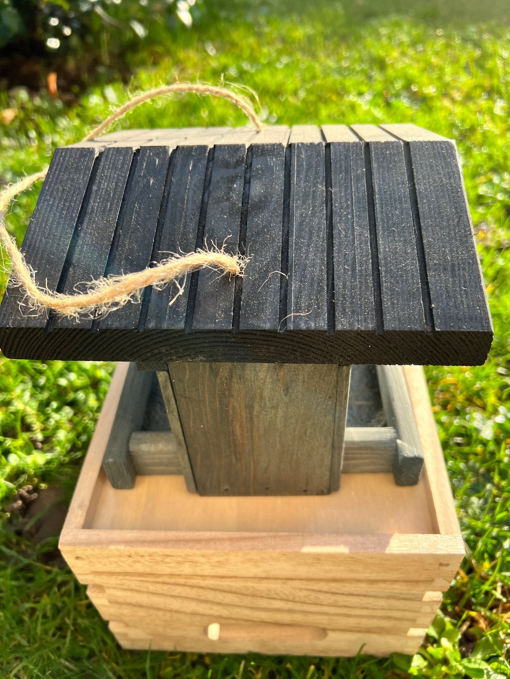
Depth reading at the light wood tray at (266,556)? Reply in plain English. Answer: About 35.7 cm from the camera.
